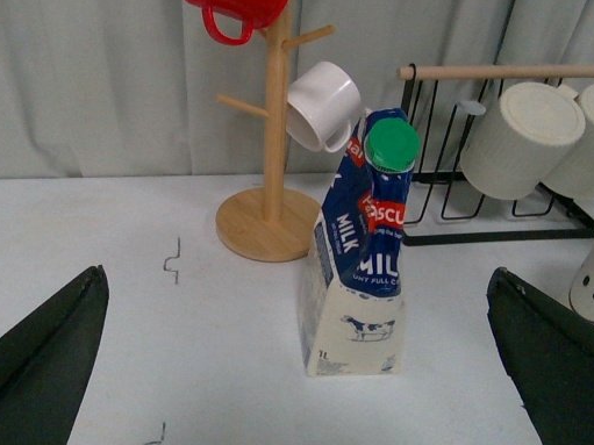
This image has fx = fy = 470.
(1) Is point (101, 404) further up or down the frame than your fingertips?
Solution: down
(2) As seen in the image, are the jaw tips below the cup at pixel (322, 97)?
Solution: yes
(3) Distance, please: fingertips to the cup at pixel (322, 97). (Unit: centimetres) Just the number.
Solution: 36.5
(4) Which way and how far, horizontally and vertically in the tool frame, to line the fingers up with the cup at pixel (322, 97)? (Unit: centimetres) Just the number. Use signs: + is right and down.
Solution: (6.5, 9.1)
